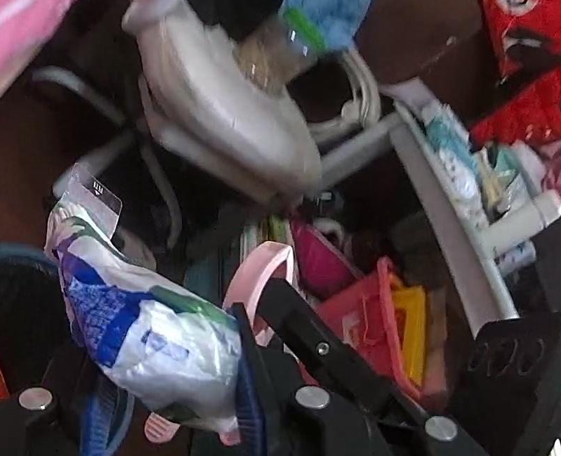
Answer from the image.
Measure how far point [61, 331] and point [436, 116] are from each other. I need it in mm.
around 893 mm
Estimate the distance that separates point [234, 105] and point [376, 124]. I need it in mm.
around 429 mm
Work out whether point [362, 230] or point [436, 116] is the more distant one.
point [362, 230]
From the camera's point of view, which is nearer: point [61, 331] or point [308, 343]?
point [308, 343]
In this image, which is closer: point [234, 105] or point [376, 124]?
point [234, 105]
